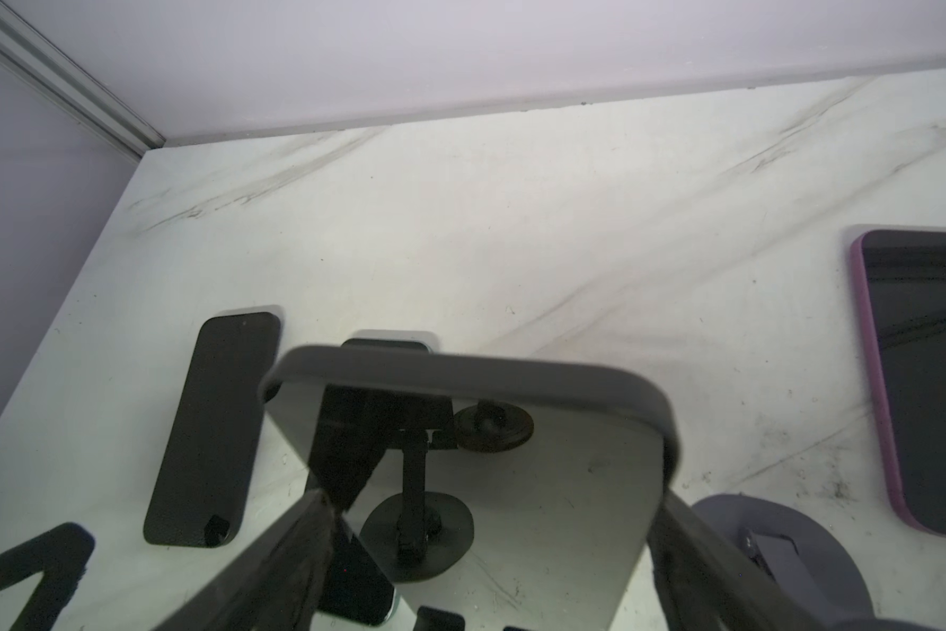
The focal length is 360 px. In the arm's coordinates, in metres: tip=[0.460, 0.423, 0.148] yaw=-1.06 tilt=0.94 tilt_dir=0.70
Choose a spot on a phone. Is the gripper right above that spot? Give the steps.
Phone: at (200, 492)
Spot straight below the gripper: (533, 495)
Gap right in the picture ≈ -0.224 m
Gap up in the picture ≈ 0.002 m
Picture right, in the arm's axes = (cos(yaw), sin(yaw)) = (cos(-1.06), sin(-1.06)) = (0.489, -0.872)
Picture up, in the arm's axes = (-sin(yaw), cos(yaw)) = (0.872, 0.489)
Move = gap right × picture right + gap up × picture up = -0.224 × (0.489, -0.872) + 0.002 × (0.872, 0.489) = (-0.108, 0.196) m
Target = tip + move = (0.460, 0.423) + (-0.108, 0.196) = (0.352, 0.619) m
Length of the move = √((-0.108)² + 0.196²) = 0.224 m
Lined up (within 0.02 m)? 0.224 ≥ 0.02, so no
